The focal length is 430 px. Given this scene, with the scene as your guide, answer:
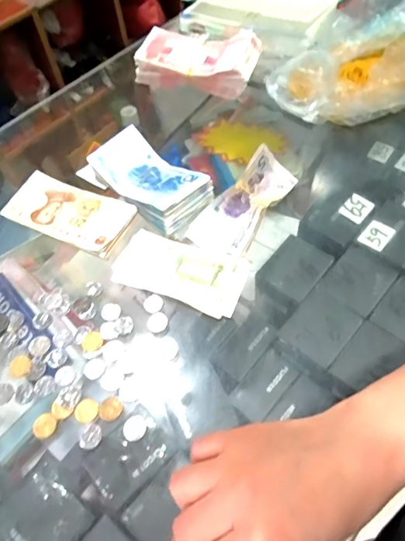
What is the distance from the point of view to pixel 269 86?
433 millimetres

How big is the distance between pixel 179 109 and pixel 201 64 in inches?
41.58

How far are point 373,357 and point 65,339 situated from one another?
305mm

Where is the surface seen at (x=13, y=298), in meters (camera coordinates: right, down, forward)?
(-0.257, 0.039, 0.590)

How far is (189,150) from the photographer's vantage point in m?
0.81

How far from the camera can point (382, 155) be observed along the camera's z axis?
0.66m

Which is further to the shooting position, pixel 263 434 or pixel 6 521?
pixel 6 521

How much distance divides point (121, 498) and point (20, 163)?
1428mm

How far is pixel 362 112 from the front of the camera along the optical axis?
52.3cm

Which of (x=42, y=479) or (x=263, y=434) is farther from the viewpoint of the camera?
(x=42, y=479)

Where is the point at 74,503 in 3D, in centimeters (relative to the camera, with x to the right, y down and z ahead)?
(-11.3, 20.5, 38.3)

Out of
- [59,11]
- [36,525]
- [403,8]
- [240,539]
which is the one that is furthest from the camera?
[59,11]

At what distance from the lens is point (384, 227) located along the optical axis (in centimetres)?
50.7

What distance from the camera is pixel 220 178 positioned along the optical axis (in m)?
0.73

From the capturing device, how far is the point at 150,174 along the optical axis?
1.681ft

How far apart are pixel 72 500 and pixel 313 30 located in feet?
2.06

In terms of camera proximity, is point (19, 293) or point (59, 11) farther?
point (59, 11)

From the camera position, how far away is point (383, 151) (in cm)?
65.8

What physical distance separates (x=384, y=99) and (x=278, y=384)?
34.6 cm

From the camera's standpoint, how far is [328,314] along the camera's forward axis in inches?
18.29

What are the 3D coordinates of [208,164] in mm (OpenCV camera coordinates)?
(10, -185, 760)

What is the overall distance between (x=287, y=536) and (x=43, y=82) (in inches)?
59.12

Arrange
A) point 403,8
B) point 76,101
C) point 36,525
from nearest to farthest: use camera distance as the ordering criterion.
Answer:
1. point 36,525
2. point 403,8
3. point 76,101
